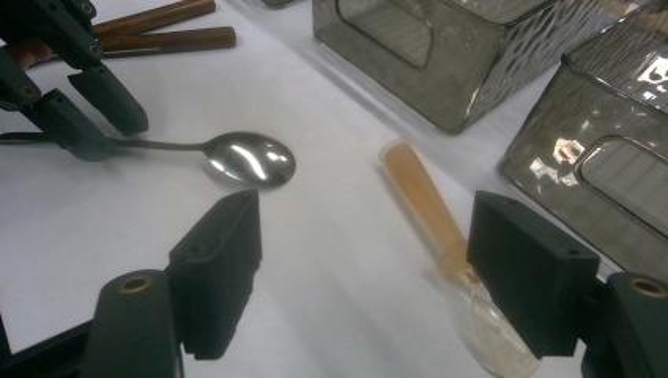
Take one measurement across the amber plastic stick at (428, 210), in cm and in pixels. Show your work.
Real size ≈ 7.9 cm
Endpoints: (392, 143), (461, 269)
Size in pixels = sqrt((461 - 392)^2 + (269 - 143)^2) = 144 px
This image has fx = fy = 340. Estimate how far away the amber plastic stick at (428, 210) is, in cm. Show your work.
Depth = focal length * real size / size in pixels = 340 * 7.9 / 144 = 18.7 cm
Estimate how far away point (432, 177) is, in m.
0.203
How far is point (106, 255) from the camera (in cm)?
16.7
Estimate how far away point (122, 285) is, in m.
0.061
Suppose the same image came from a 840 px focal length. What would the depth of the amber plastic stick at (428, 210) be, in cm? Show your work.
Depth = focal length * real size / size in pixels = 840 * 7.9 / 144 = 46.1 cm
